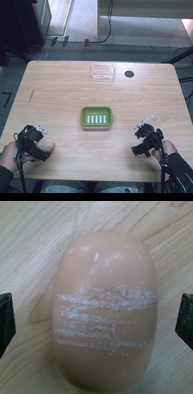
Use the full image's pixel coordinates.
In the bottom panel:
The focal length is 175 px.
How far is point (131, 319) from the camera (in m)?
0.089
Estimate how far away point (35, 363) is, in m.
0.119
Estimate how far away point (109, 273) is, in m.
0.088
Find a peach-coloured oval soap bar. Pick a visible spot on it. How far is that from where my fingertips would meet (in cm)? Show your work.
Where the fingertips would meet: at (92, 309), depth ~ 11.4 cm
Peach-coloured oval soap bar: at (104, 318), depth ~ 8.8 cm
Forward = object depth - fingertip depth = 8.8 - 11.4 = -2.6 cm
Right of the fingertips ~ 0.4 cm
Down from the fingertips ~ 0.3 cm
Straight-line distance = sqrt(forward**2 + right**2 + down**2) = sqrt((-2.6)**2 + 0.4**2 + 0.3**2) = 2.6 cm
